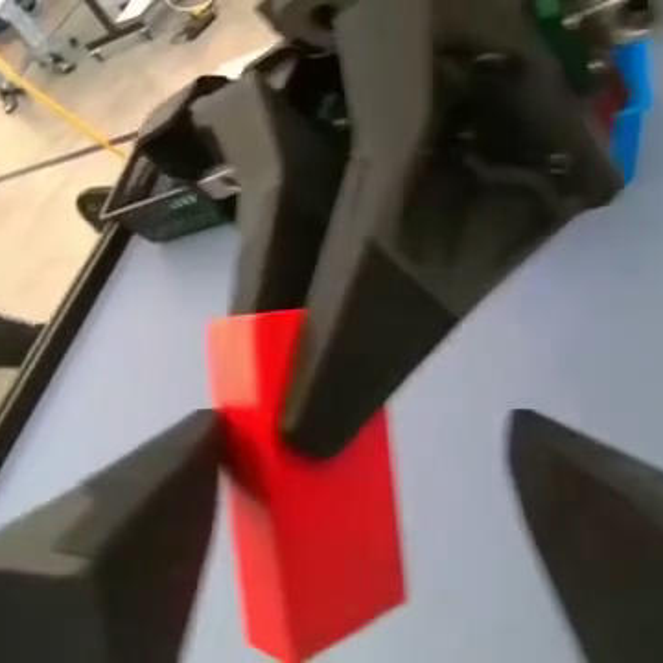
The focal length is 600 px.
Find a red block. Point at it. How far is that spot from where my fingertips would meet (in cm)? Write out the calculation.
Where the fingertips would meet: at (375, 441), depth ≈ 11.0 cm
Red block: at (317, 542), depth ≈ 10.4 cm
Ahead = object depth - fingertip depth = 10.4 - 11.0 = -0.6 cm
Right of the fingertips ≈ -1.0 cm
Down from the fingertips ≈ 1.7 cm
Total distance = sqrt(ahead^2 + right^2 + down^2) = sqrt((-0.6)^2 + (-1.0)^2 + 1.7^2) = 2.1 cm
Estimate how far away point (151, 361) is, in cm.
44.5
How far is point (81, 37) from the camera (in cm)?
454.1
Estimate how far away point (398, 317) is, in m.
0.100
